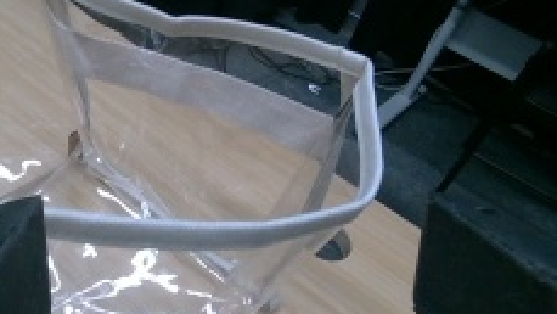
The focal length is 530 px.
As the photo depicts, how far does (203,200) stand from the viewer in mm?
436

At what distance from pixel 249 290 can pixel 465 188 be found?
148.7 cm

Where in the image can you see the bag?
[76, 249]

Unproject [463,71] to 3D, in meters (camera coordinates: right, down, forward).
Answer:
(0.664, -0.308, 2.101)

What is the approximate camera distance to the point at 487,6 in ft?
6.37

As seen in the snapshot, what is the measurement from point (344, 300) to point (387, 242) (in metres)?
0.09

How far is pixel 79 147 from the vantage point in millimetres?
384

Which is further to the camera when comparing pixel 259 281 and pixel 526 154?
pixel 526 154

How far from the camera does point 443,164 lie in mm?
1825

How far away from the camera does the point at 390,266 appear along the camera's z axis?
45.7cm

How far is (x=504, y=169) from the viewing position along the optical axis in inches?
73.92

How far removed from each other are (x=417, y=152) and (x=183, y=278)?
1540 mm

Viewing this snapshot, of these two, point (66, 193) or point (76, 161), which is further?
point (76, 161)

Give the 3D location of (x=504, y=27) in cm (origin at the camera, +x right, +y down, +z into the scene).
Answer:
(69.8, -40.2, 183.0)

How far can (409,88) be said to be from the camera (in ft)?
6.52

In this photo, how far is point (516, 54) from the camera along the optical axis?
182.9cm

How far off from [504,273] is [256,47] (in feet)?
0.67

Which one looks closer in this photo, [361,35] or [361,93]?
[361,93]
